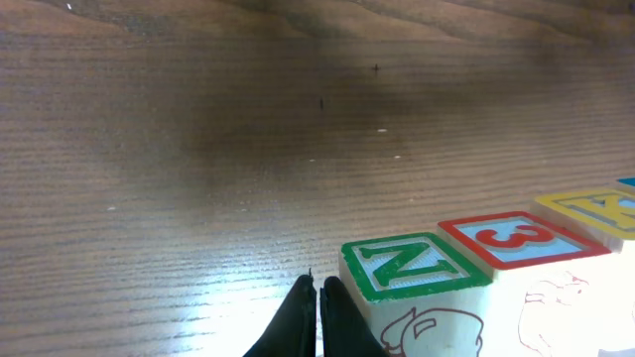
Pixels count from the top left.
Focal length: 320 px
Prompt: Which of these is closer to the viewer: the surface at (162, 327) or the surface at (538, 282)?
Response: the surface at (538, 282)

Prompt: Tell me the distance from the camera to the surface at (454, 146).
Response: roughly 19.7 cm

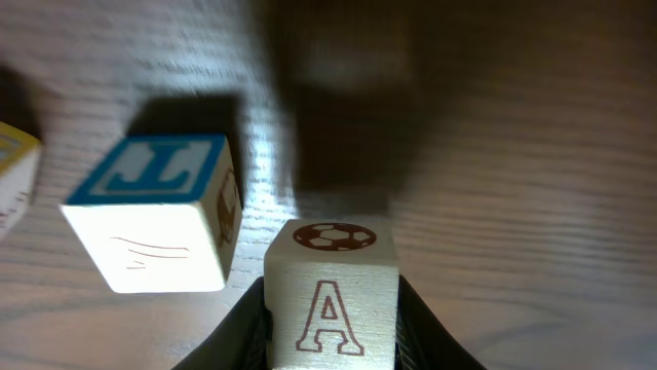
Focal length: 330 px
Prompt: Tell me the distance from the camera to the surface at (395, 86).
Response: roughly 8.6 cm

